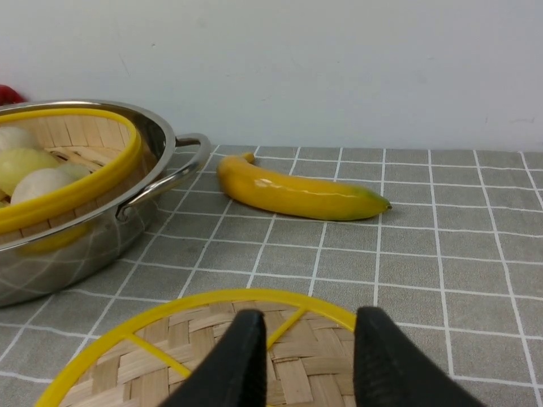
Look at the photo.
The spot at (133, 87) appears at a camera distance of 23.6 inches.
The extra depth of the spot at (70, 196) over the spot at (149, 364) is 3.4 inches.
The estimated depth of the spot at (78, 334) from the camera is 14.1 inches.
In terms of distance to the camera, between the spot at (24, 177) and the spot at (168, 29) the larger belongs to the spot at (168, 29).
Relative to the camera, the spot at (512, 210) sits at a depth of 17.8 inches.
